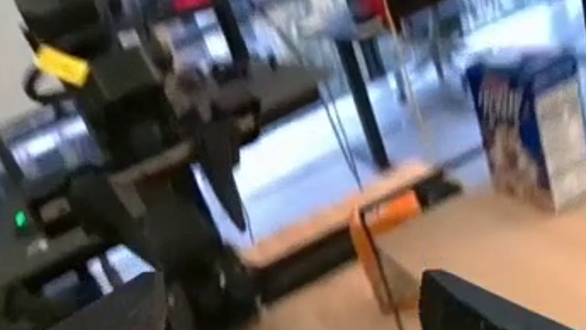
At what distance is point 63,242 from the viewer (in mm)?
1013

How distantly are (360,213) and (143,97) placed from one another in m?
0.29

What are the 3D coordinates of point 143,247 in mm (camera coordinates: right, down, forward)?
(-99, 55, 354)

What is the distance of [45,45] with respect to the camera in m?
0.38

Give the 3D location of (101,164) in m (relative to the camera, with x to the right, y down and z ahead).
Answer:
(-0.146, 0.000, 0.408)

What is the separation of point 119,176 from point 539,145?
0.31 metres

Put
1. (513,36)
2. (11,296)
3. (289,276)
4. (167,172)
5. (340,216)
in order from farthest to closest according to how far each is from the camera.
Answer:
(513,36)
(11,296)
(340,216)
(289,276)
(167,172)

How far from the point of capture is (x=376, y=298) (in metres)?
0.67

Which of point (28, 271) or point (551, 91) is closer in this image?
point (551, 91)

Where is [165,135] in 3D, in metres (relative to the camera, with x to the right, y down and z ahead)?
(-0.094, -0.022, 0.401)

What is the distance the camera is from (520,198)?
475 mm

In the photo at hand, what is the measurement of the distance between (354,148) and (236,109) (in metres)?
2.37

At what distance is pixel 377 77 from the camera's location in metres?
2.91

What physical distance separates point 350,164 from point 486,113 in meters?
2.20

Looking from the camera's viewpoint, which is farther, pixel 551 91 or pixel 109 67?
pixel 551 91

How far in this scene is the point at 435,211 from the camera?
20.07 inches

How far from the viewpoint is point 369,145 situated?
2.62m

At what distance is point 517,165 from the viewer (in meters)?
0.46

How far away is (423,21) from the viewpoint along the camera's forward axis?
232.8cm

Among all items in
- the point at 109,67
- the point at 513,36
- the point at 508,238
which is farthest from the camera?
the point at 513,36

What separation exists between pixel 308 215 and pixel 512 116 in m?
0.50

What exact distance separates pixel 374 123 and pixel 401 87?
1.442 feet

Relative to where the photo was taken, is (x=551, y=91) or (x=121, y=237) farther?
(x=551, y=91)
